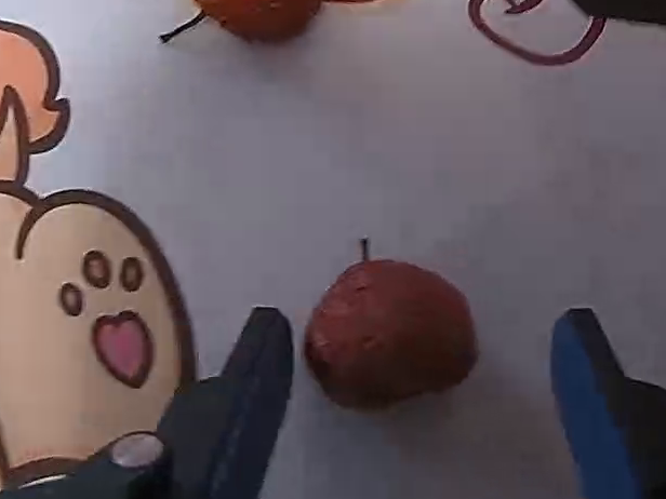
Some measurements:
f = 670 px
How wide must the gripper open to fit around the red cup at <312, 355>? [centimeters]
no red cup visible
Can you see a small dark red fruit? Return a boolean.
true
